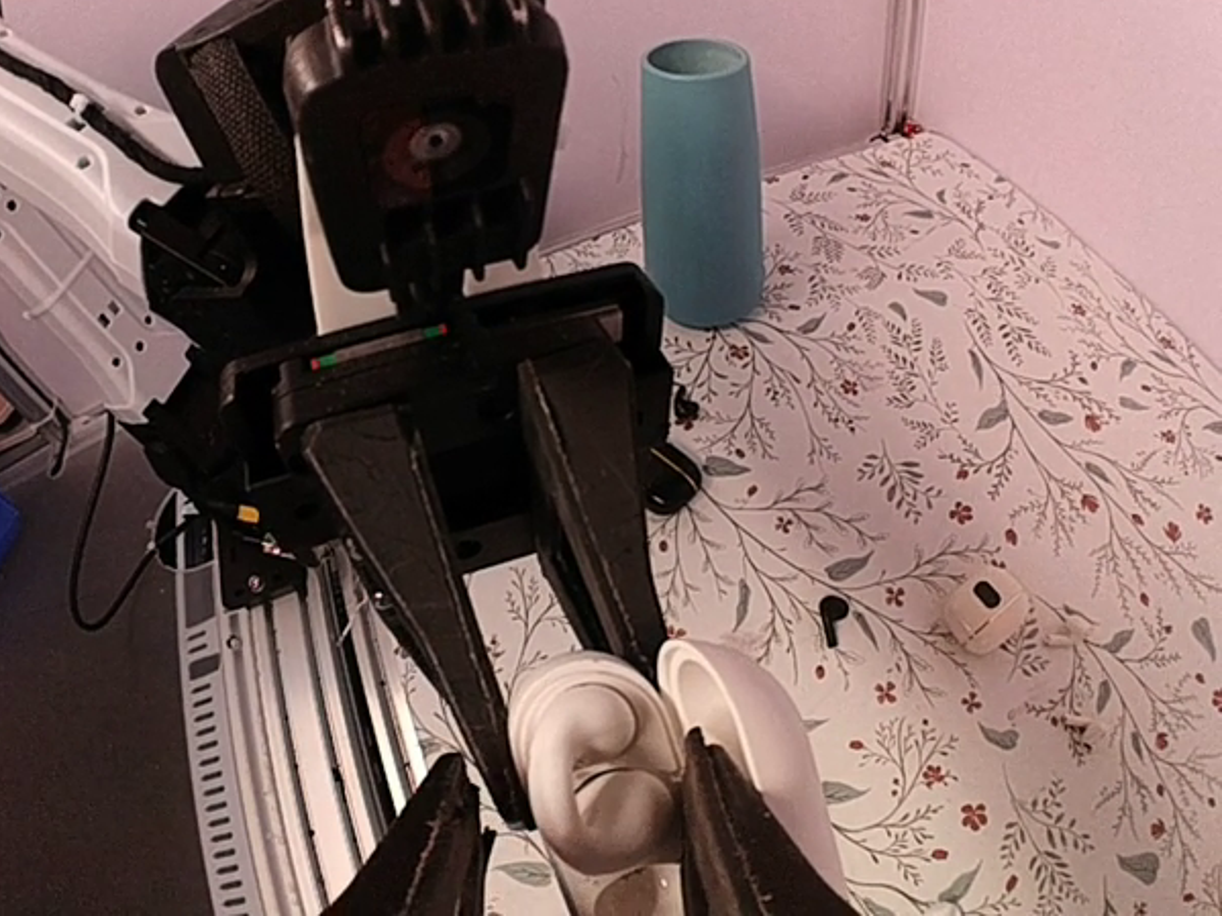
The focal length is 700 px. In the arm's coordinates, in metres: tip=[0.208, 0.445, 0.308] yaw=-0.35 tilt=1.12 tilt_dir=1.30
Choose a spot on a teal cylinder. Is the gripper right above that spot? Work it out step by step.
Teal cylinder: at (702, 200)
Where the gripper would land: (581, 778)
Error right in the image ~ 0.063 m
Error up in the image ~ 0.384 m
Image right, in the arm's axes = (cos(yaw), sin(yaw)) = (cos(-0.35), sin(-0.35)) = (0.939, -0.343)
Image up, in the arm's axes = (-sin(yaw), cos(yaw)) = (0.343, 0.939)
Move = error right * image right + error up * image up = 0.063 * (0.939, -0.343) + 0.384 * (0.343, 0.939) = (0.191, 0.339) m
New position = tip + move = (0.208, 0.445) + (0.191, 0.339) = (0.399, 0.784) m
Distance to move = sqrt(0.191**2 + 0.339**2) = 0.389 m
Lined up (within 0.02 m)? 0.389 >= 0.02, so no
